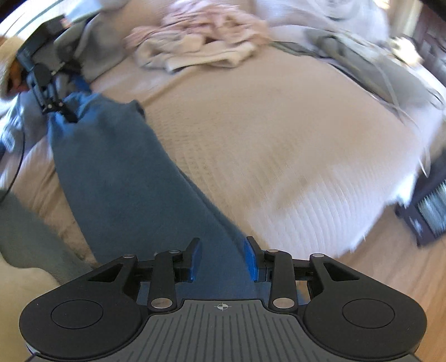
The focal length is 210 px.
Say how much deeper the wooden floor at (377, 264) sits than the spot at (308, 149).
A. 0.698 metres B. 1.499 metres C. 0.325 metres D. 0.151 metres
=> C
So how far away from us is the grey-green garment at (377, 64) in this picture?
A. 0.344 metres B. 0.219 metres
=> A
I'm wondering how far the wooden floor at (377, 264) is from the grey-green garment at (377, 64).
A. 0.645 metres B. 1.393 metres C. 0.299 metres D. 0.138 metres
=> A
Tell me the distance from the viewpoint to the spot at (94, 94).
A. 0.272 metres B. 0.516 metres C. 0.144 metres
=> A
